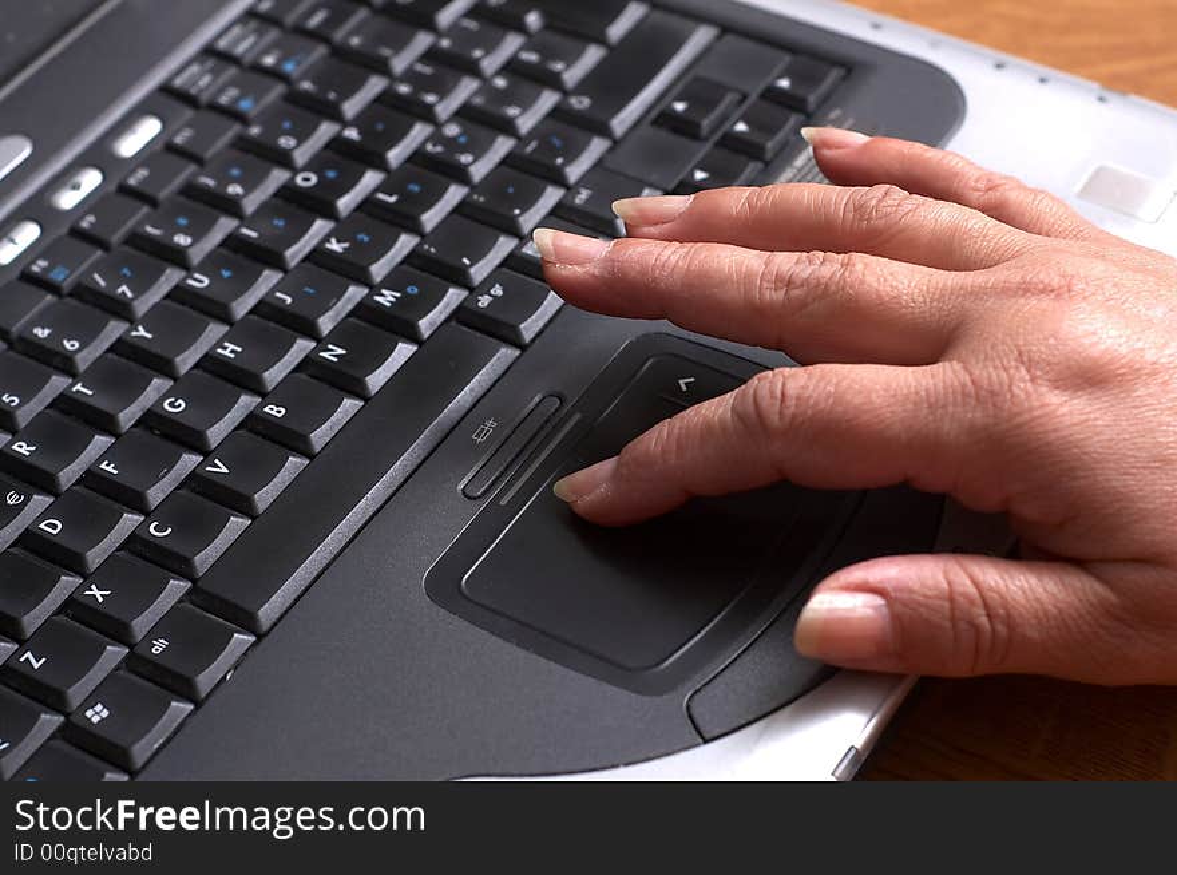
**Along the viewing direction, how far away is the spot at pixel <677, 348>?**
~46.0cm

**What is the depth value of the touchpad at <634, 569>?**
~42.3cm

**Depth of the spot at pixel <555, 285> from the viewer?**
~45.3cm

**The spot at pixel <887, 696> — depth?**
~40.7cm

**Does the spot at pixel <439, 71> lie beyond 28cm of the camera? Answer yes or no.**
Yes

